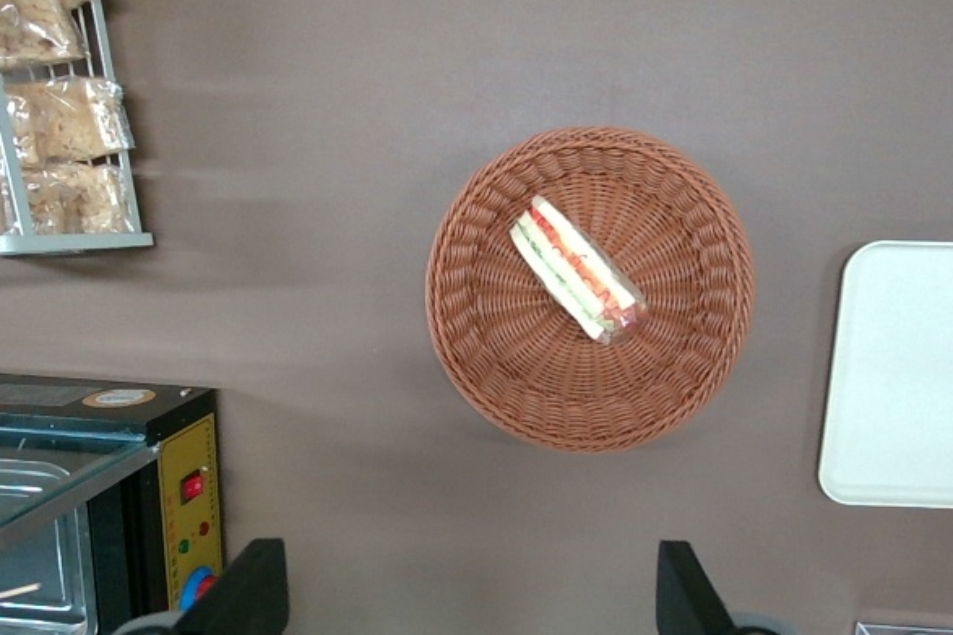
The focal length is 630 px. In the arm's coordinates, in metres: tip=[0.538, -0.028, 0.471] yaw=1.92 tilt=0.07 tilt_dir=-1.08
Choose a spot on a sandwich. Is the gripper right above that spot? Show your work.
Sandwich: pixel (577, 272)
Going straight down, the gripper lands at: (542, 318)
Gap right in the picture ≈ 0.031 m
Gap up in the picture ≈ 0.050 m
Picture right, in the arm's axes = (cos(yaw), sin(yaw)) = (cos(1.92), sin(1.92)) = (-0.342, 0.940)
Picture up, in the arm's axes = (-sin(yaw), cos(yaw)) = (-0.940, -0.342)
Move = gap right × picture right + gap up × picture up = 0.031 × (-0.342, 0.940) + 0.050 × (-0.940, -0.342) = (-0.058, 0.012) m
Target = tip + move = (0.538, -0.028) + (-0.058, 0.012) = (0.480, -0.016) m
Length of the move = √((-0.058)² + 0.012²) = 0.059 m
Lined up (within 0.02 m)? 0.059 ≥ 0.02, so no
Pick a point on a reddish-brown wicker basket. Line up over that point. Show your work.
Reddish-brown wicker basket: pixel (471, 356)
Going straight down, the gripper lands at: (542, 318)
Gap right in the picture ≈ -0.068 m
Gap up in the picture ≈ -0.034 m
Picture right, in the arm's axes = (cos(yaw), sin(yaw)) = (cos(1.92), sin(1.92)) = (-0.342, 0.940)
Picture up, in the arm's axes = (-sin(yaw), cos(yaw)) = (-0.940, -0.342)
Move = gap right × picture right + gap up × picture up = -0.068 × (-0.342, 0.940) + (-0.034) × (-0.940, -0.342) = (0.055, -0.052) m
Target = tip + move = (0.538, -0.028) + (0.055, -0.052) = (0.593, -0.080) m
Length of the move = √(0.055² + (-0.052)²) = 0.076 m
Lined up before the move (within 0.02 m)? 0.076 ≥ 0.02, so no
